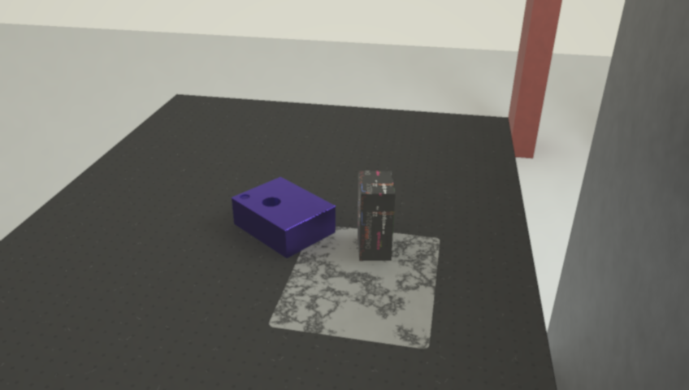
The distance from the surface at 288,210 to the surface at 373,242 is 167mm.
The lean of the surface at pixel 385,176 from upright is 90°.
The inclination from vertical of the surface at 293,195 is 90°.
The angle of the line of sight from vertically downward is 60°.
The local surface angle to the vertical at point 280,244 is 0°.
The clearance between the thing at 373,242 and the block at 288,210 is 42mm.
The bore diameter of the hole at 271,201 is 35mm.
